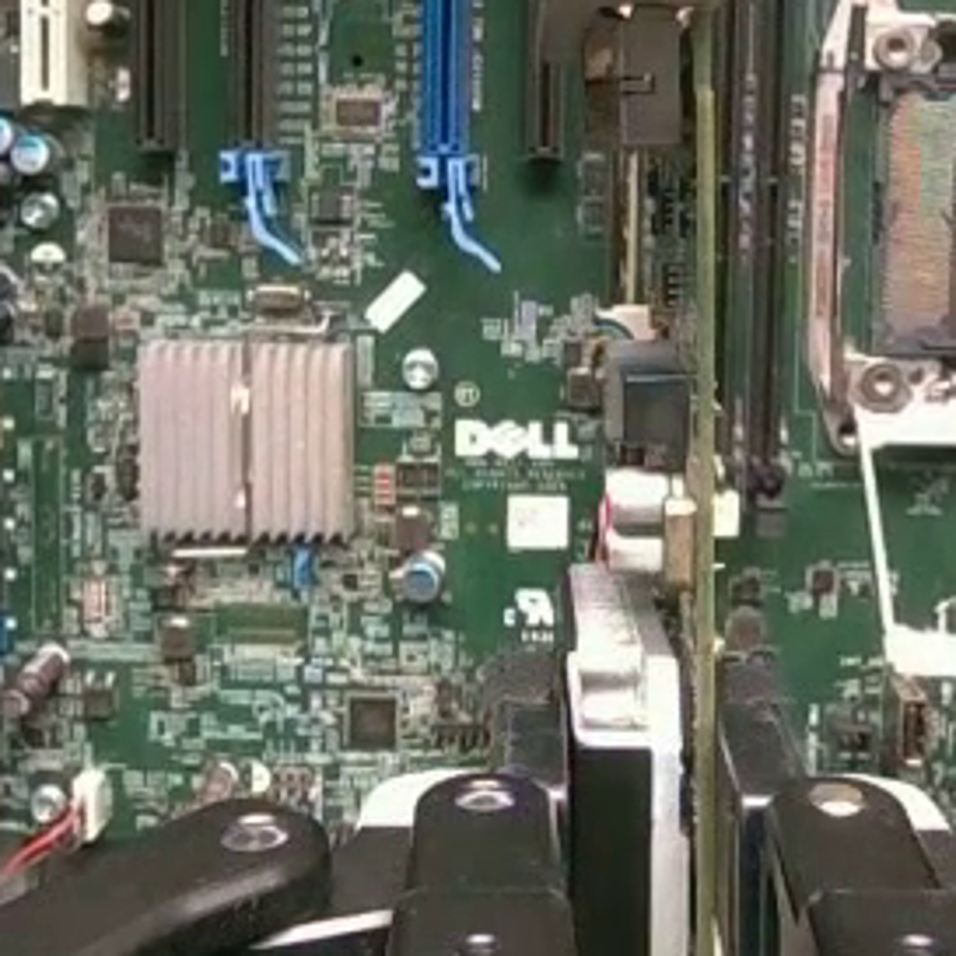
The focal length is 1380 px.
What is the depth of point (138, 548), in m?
0.300
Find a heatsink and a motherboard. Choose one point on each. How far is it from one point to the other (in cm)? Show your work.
Heatsink: pixel (243, 418), depth ≈ 29.3 cm
Motherboard: pixel (351, 285), depth ≈ 29.5 cm
Difference across the image ≈ 3.6 cm
Depth difference = 29.5 - 29.3 = 0.2 cm
Distance = √(difference across the image² + depth difference²) = √(3.6² + 0.2²) = 3.6 cm
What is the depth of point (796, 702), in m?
0.302
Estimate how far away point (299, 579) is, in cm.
29.8
